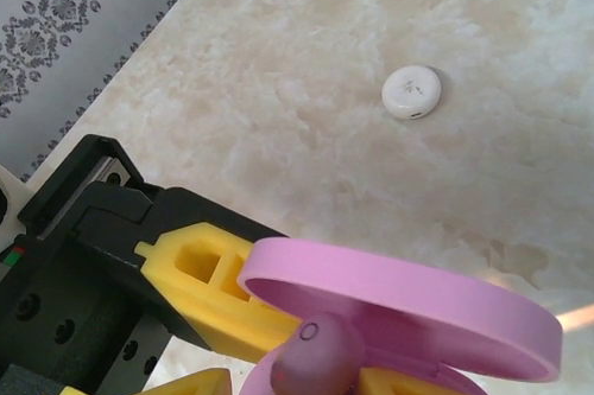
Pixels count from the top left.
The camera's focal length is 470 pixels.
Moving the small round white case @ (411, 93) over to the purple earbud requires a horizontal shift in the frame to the left.
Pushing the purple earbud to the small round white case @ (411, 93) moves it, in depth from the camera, farther
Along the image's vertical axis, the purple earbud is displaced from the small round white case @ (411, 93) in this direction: down.
